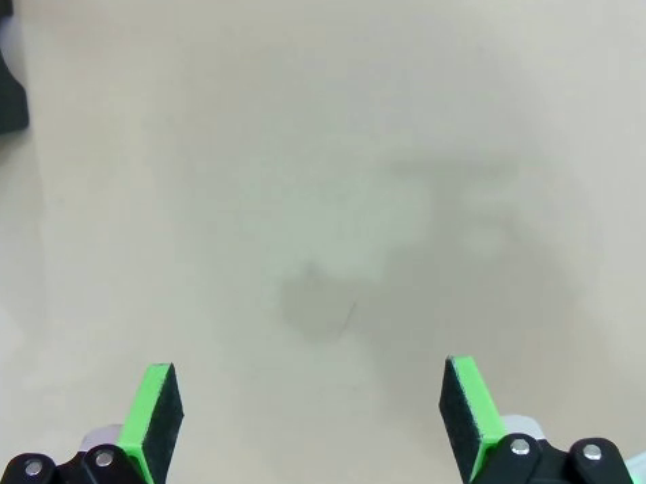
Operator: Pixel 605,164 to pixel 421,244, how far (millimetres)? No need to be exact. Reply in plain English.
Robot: Around 150 mm, point to point.
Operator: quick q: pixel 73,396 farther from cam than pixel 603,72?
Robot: Yes
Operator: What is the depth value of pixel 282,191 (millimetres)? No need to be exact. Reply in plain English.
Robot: It's 338 mm away.
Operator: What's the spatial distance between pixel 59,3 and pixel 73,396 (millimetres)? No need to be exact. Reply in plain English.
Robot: Roughly 341 mm.
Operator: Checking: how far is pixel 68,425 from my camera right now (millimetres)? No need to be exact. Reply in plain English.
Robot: Its depth is about 367 mm.
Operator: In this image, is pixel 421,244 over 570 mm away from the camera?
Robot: No
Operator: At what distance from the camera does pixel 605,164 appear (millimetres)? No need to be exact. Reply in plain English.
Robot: Looks like 312 mm.
